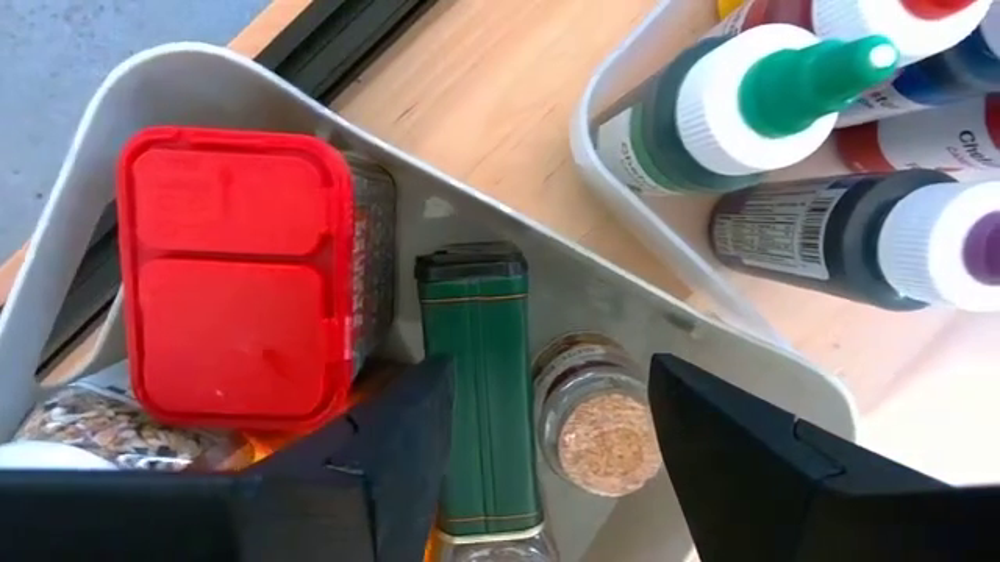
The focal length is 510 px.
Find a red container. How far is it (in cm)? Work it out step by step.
Position in the image: (235, 195)
Edge pixels: (237, 131), (237, 426)
Span in the image = 426 - 131 = 295 px
Physical span ≈ 6.3 cm
Depth = focal length · physical span / span in the image = 510 · 6.3 / 295 = 10.9 cm
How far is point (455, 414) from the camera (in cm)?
14.0
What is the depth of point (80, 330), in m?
0.17
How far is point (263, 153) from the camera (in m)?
0.10
